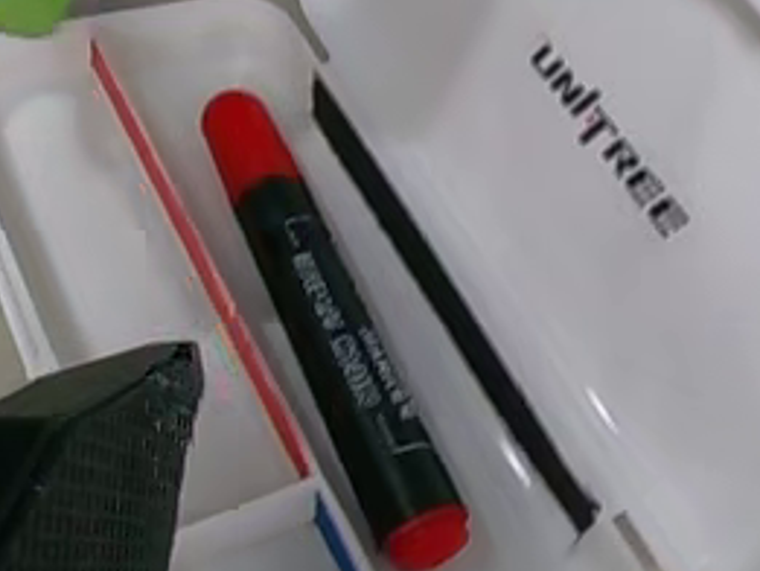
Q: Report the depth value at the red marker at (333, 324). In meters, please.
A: I'd say 0.242 meters.
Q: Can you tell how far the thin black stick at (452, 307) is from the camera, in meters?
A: I'd estimate 0.262 meters.
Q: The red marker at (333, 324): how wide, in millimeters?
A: About 18 millimeters across.
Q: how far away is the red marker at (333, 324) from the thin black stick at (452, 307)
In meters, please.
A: Looks like 0.032 meters.
